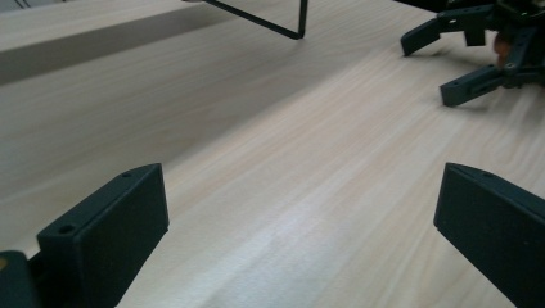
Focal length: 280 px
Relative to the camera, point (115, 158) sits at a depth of 24.3cm.
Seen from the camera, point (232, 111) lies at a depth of 29.5cm.
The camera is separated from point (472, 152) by 23.9cm.
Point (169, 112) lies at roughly 29.5cm from the camera.
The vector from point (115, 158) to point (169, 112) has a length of 7.7cm.
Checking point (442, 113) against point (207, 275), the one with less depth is point (207, 275).
